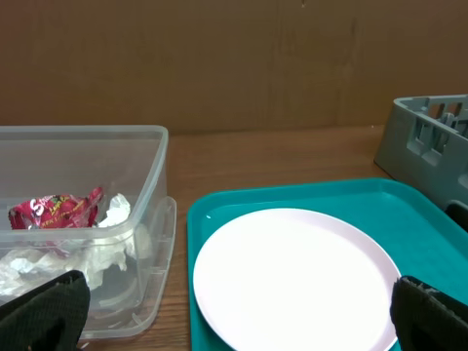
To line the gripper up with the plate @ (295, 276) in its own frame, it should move 5.2 cm to the right and 14.7 cm down.
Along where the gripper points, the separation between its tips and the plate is 15.9 cm.
